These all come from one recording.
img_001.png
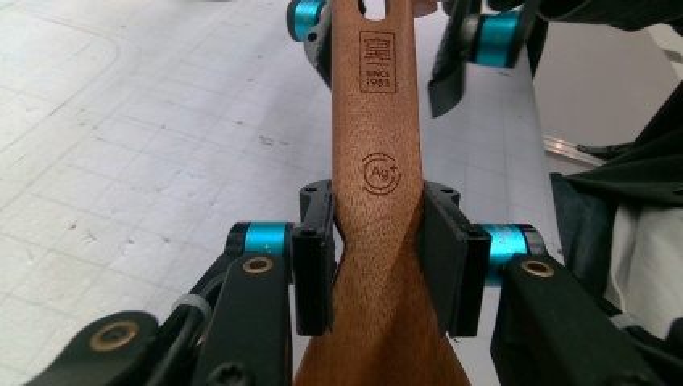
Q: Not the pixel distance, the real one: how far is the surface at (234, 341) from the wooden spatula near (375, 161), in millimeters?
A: Approximately 59 millimeters
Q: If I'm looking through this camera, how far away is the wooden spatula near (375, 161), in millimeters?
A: Approximately 93 millimeters
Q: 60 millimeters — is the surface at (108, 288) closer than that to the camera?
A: No
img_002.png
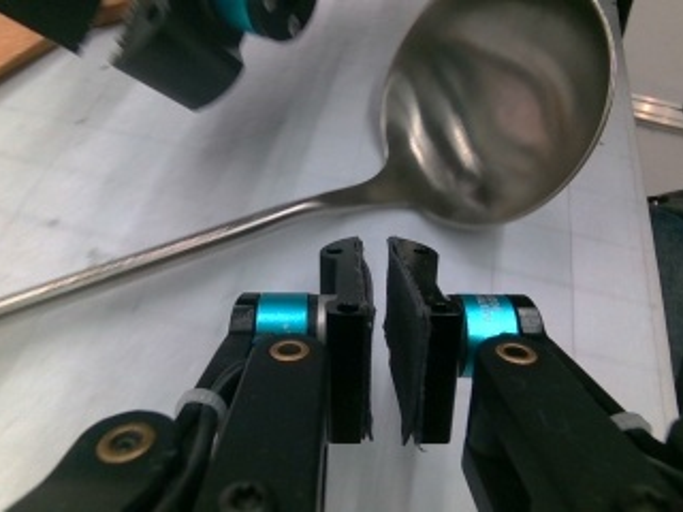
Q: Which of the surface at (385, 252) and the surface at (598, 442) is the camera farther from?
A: The surface at (385, 252)
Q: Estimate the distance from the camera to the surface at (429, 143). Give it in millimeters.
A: Approximately 148 millimeters
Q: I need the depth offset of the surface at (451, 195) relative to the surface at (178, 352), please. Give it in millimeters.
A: Approximately 24 millimeters
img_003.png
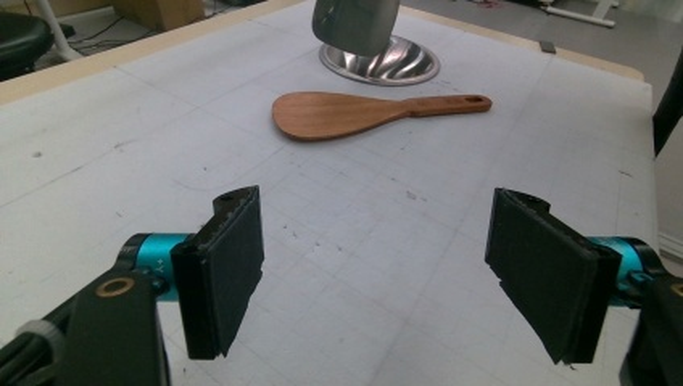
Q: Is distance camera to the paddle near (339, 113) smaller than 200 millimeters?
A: No
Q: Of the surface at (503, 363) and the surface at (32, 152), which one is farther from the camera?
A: The surface at (32, 152)
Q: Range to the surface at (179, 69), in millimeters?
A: Approximately 374 millimeters
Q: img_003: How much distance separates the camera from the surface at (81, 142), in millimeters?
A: Approximately 277 millimeters
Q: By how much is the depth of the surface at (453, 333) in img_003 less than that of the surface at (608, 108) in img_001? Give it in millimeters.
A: 1236 millimeters
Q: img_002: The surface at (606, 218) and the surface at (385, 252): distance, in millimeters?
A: Approximately 77 millimeters
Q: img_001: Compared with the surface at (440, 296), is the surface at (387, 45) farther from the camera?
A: Yes
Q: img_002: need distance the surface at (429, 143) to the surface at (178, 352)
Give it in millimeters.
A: Approximately 98 millimeters
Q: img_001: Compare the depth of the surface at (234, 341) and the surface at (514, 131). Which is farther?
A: The surface at (514, 131)
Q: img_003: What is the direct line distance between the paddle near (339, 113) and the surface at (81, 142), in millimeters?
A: Approximately 213 millimeters
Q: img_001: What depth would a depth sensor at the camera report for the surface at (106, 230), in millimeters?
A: Approximately 148 millimeters
